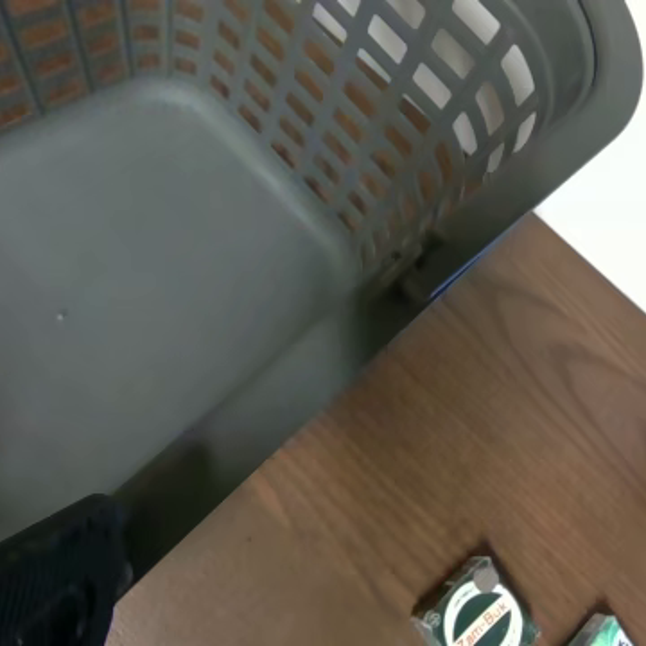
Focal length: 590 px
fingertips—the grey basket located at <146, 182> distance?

approx 361 mm

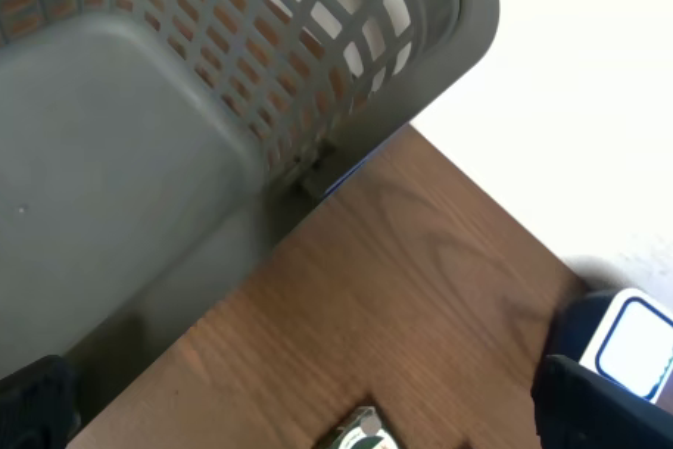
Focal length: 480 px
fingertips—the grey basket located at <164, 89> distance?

approx 370 mm

